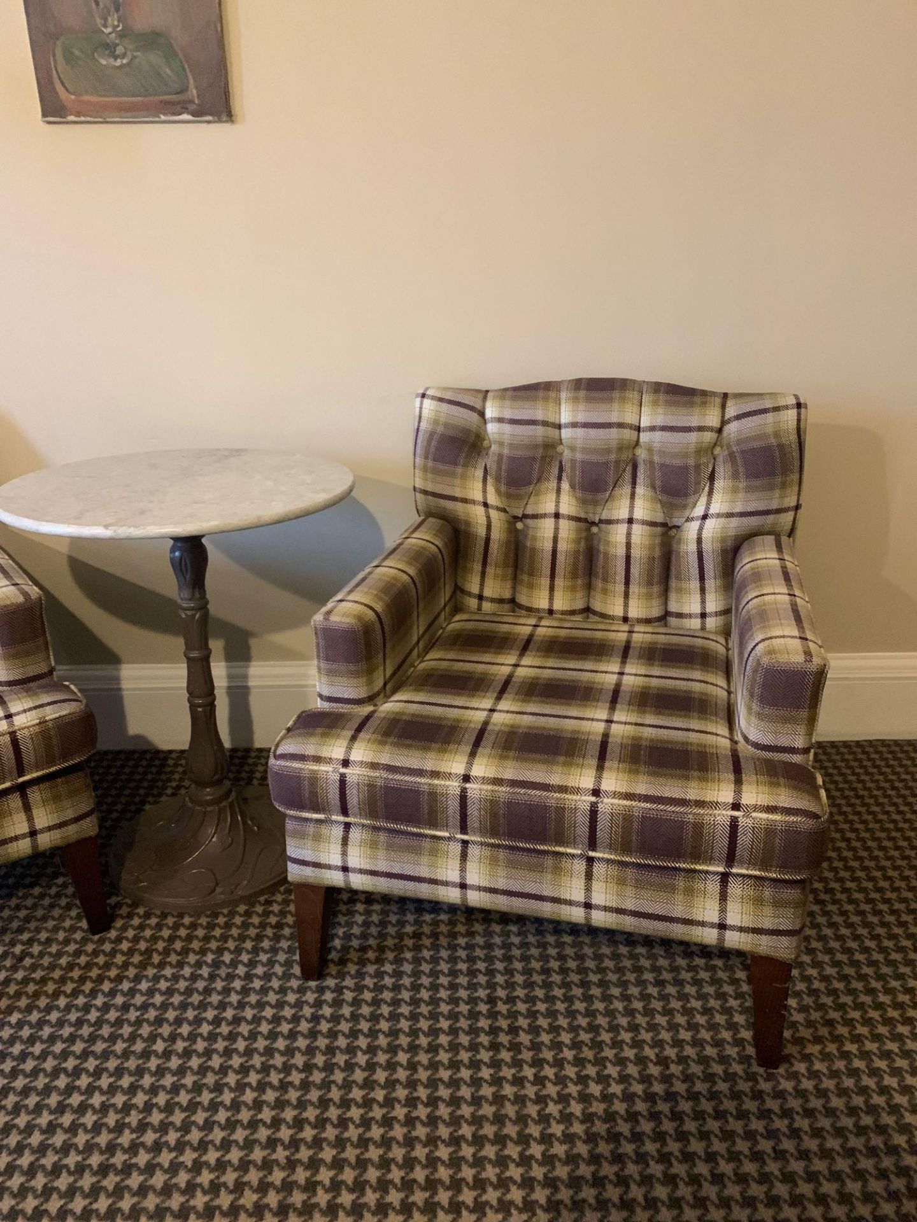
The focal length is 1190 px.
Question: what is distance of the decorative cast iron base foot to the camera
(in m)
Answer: That's 1.96m.

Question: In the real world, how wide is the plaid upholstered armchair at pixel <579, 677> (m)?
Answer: The plaid upholstered armchair at pixel <579, 677>: about 0.72m.

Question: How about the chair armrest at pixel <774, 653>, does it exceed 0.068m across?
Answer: Yes

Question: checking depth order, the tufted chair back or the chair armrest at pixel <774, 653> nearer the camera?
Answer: The chair armrest sits closer.

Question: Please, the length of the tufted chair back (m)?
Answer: 0.64m or so.

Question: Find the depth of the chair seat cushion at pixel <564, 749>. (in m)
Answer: It's about 1.58m away.

